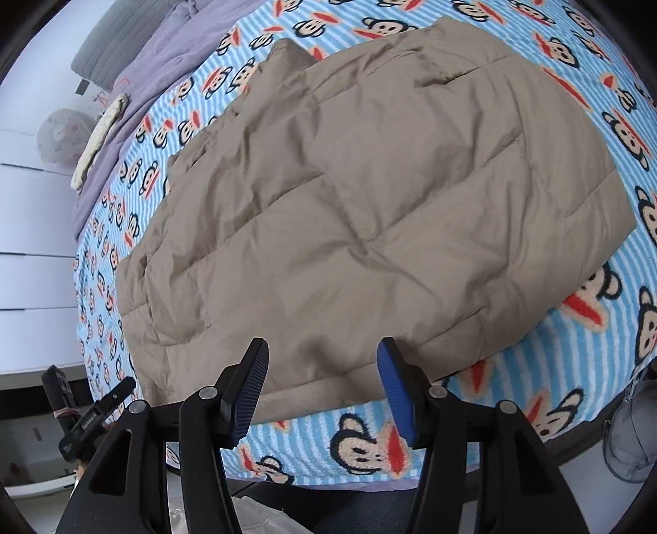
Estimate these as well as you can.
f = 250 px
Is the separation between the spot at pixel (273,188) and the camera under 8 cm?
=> no
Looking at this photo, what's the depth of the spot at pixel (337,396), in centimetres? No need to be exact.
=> 16
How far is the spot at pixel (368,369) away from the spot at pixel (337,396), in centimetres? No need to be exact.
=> 3
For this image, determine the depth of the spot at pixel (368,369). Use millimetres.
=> 152
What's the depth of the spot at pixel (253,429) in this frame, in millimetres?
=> 236
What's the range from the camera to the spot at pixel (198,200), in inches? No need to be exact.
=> 8
